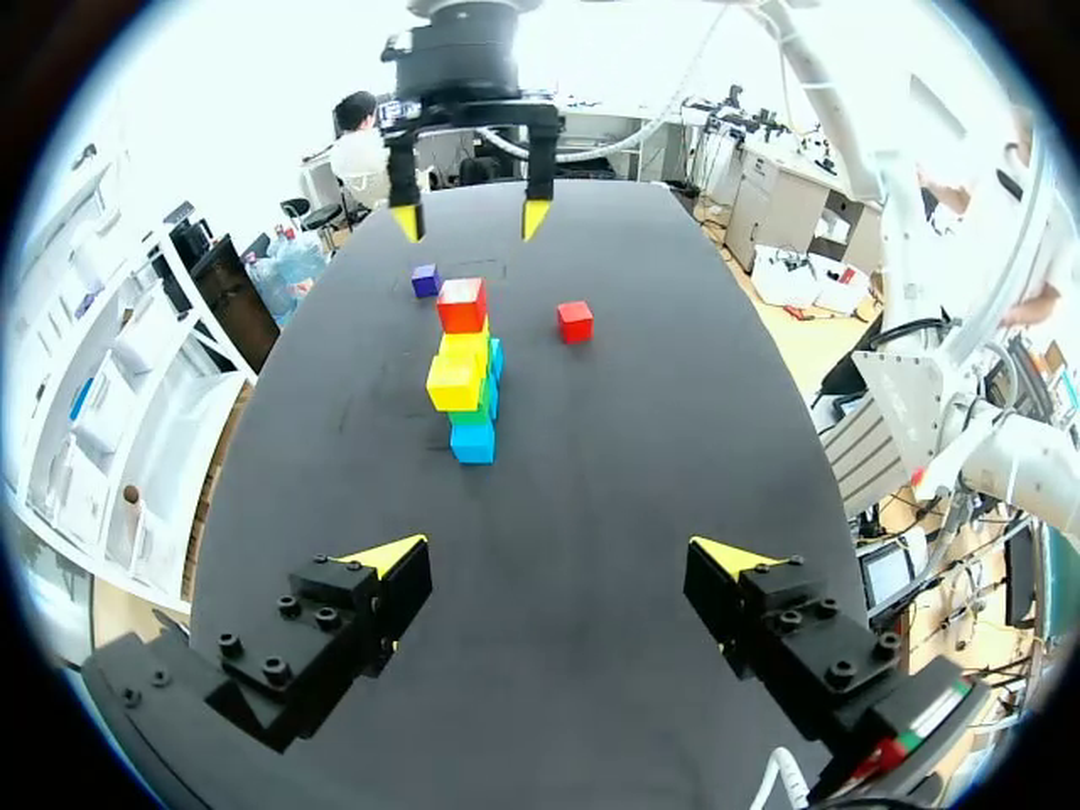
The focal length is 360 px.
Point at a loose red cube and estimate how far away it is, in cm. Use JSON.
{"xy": [574, 319], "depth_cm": 35.7}
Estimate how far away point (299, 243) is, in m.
1.453
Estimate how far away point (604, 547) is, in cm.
25.5
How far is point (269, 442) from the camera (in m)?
0.305
